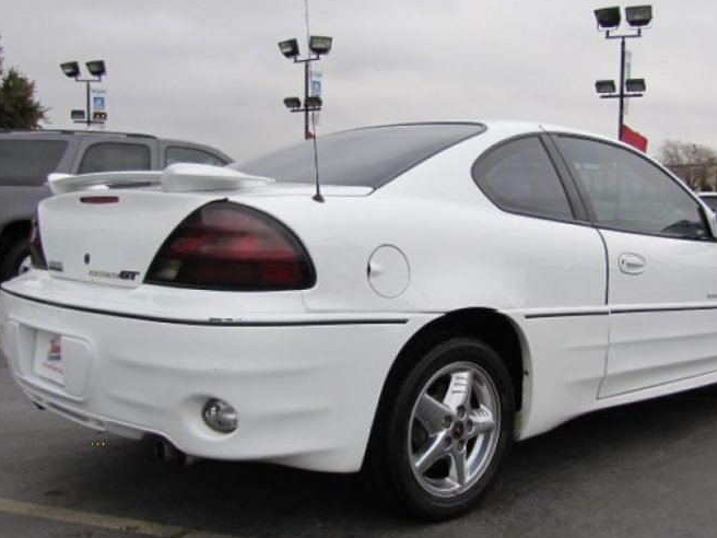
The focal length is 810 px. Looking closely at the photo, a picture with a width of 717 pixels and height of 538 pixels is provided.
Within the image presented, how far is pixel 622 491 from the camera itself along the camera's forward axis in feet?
11.4

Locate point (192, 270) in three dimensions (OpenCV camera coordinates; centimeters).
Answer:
(-55, 1, 272)

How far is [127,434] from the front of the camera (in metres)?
2.82

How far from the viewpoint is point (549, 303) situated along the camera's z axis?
3326 mm

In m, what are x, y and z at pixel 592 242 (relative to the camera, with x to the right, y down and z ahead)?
(1.06, -0.12, 3.61)

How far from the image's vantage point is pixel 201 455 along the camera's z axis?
8.62ft

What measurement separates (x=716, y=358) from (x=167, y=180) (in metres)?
3.19

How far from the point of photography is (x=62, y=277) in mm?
3252

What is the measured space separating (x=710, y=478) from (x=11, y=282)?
3262 mm

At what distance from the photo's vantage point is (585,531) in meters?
3.04

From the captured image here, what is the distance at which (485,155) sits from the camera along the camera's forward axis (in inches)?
135

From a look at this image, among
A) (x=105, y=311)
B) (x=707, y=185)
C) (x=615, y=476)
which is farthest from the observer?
(x=707, y=185)

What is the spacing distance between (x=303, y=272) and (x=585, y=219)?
1626 millimetres

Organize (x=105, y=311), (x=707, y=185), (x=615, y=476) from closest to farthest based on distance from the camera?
(x=105, y=311)
(x=615, y=476)
(x=707, y=185)

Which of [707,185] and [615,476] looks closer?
[615,476]

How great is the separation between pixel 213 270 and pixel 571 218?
1735 mm

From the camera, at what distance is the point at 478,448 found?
10.6 ft

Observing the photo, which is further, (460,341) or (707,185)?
(707,185)

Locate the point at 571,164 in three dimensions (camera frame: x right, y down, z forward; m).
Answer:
(1.01, -0.50, 3.82)

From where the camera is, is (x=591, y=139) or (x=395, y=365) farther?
(x=591, y=139)

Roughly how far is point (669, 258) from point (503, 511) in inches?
63.8

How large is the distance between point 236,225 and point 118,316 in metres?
0.51

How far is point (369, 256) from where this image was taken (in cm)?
278
